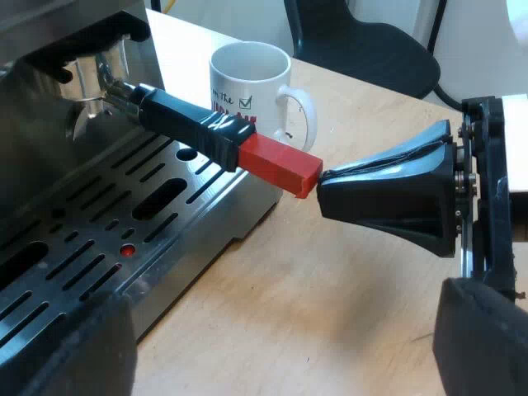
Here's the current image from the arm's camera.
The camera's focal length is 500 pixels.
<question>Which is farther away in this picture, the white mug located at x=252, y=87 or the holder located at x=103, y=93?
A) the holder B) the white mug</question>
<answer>B)</answer>
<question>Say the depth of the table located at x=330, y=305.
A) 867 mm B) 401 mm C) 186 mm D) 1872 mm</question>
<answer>B)</answer>
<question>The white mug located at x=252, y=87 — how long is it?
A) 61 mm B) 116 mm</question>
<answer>B)</answer>
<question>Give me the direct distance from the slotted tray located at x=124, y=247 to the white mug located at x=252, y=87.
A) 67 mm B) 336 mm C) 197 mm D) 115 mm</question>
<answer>C)</answer>
